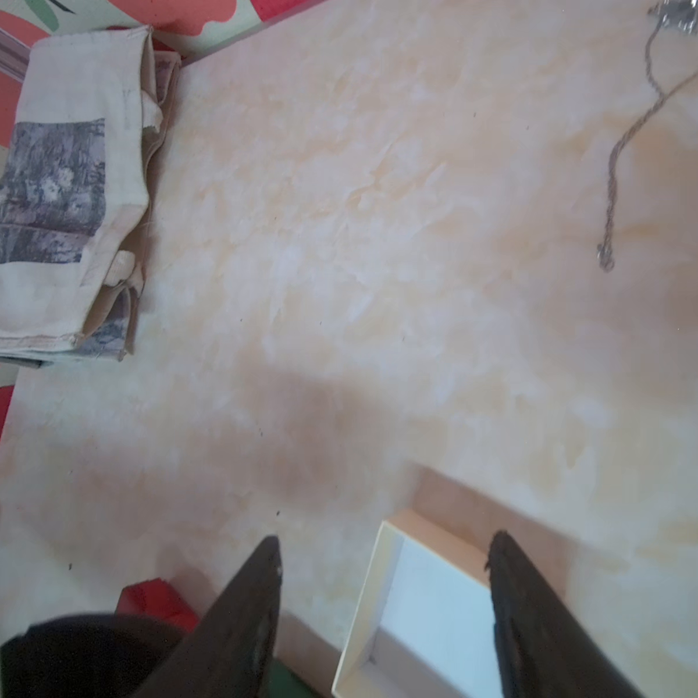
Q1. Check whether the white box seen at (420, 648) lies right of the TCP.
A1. yep

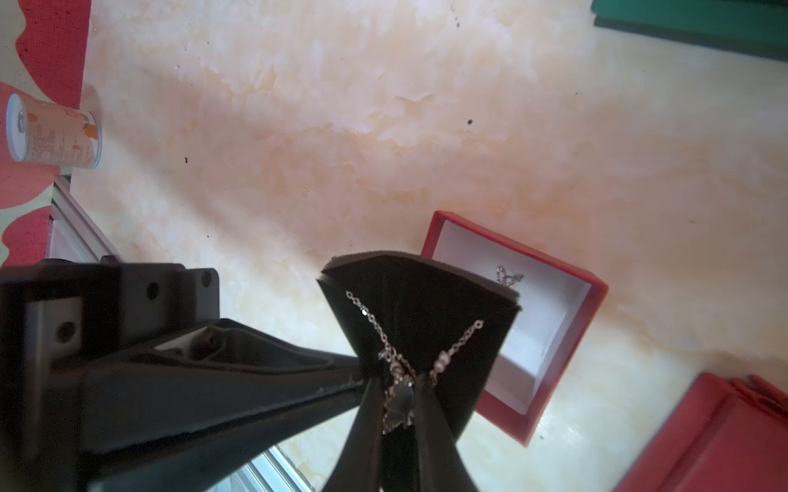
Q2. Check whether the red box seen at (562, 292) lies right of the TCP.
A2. yep

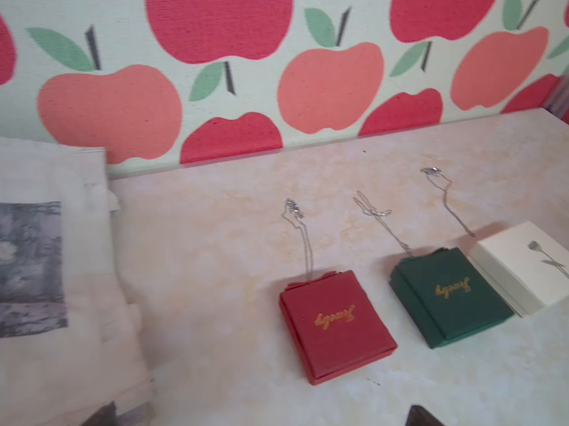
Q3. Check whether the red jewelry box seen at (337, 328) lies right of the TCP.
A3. yep

